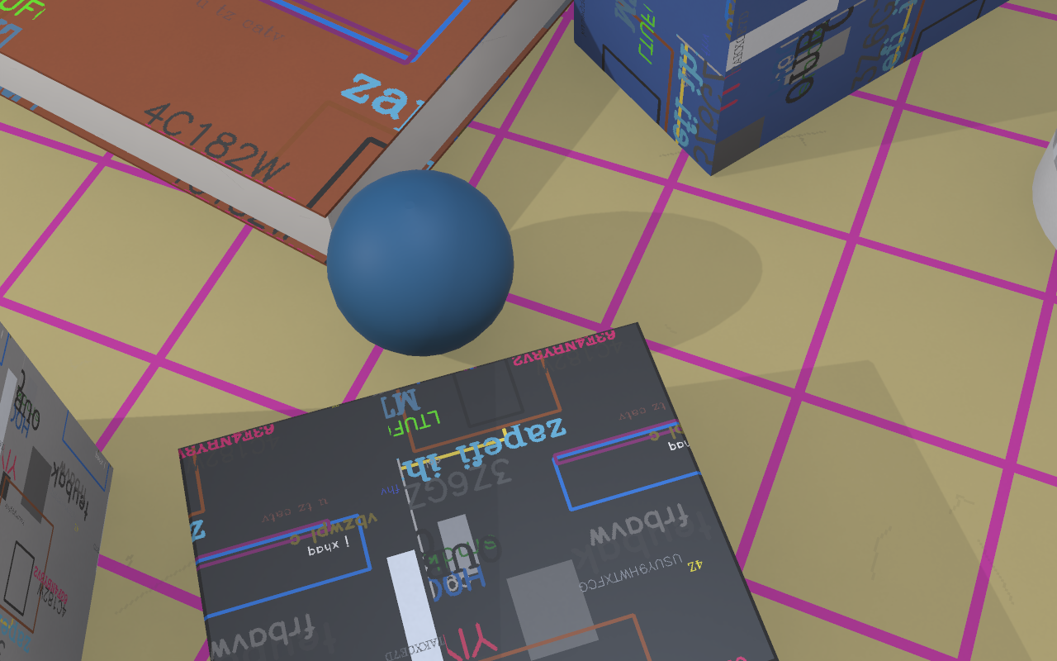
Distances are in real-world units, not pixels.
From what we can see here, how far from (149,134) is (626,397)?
13.7 cm

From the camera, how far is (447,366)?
0.263m

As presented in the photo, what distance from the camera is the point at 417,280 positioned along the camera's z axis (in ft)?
0.768

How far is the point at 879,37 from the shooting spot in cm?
28.8

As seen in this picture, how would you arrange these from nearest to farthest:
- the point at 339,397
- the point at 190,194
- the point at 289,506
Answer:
the point at 289,506, the point at 339,397, the point at 190,194

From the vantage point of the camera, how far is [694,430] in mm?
252

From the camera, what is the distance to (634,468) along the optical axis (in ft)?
0.708

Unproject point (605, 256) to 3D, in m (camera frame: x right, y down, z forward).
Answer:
(0.018, -0.017, 0.277)

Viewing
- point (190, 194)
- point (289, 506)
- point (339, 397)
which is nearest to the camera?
point (289, 506)

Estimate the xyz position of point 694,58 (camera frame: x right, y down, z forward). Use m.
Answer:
(0.037, -0.061, 0.266)

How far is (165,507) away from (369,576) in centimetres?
6.3

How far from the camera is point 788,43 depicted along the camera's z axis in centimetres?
26.4

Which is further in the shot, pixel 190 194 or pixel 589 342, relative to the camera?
pixel 190 194

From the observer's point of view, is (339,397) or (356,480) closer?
(356,480)

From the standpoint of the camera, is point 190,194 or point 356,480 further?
point 190,194

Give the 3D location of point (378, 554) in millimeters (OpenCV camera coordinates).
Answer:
(-26, 39, 209)

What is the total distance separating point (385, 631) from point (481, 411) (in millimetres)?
45

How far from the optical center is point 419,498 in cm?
21.4

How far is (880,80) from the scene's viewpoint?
30.3 centimetres

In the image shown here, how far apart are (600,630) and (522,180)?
0.126 m

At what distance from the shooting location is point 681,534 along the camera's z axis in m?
0.209

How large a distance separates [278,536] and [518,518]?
43mm
